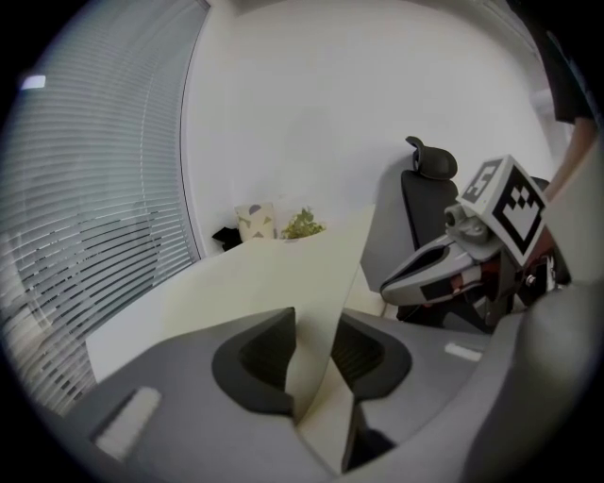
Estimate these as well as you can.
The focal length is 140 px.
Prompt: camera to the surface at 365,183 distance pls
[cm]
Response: 58.8 centimetres

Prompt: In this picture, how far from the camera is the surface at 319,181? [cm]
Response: 62.2 centimetres

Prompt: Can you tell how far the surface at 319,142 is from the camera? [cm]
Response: 56.8 centimetres

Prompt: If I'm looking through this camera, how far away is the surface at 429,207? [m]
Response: 0.375 metres

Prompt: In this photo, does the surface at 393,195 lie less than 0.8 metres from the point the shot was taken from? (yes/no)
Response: yes

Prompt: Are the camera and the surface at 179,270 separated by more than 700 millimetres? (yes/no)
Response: no

